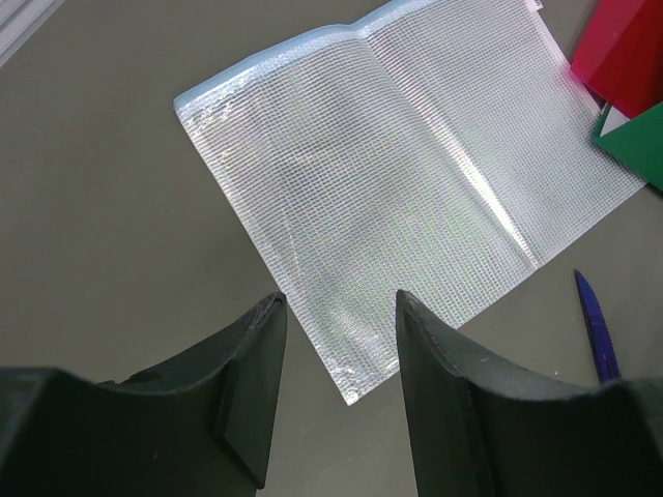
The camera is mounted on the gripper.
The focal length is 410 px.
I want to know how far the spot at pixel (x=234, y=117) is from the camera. 28.4 centimetres
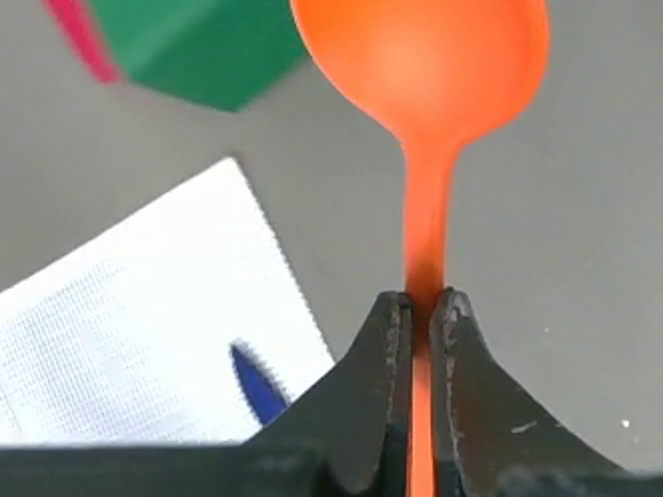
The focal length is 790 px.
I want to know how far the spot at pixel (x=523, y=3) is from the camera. 10.6 centimetres
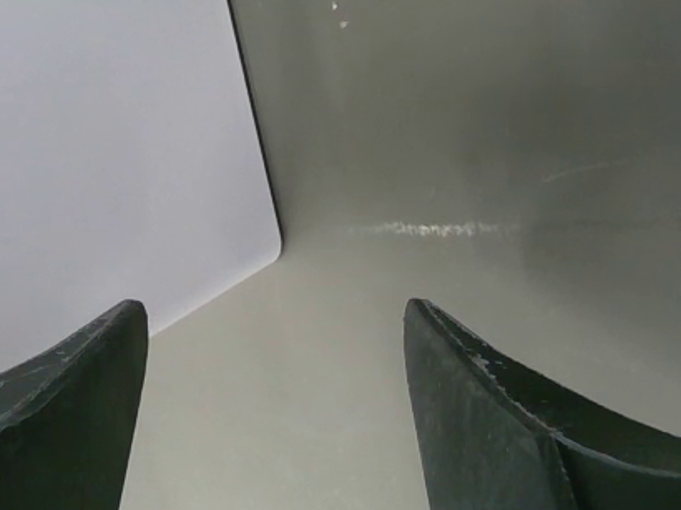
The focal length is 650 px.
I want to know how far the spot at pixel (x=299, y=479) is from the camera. 25.3 centimetres
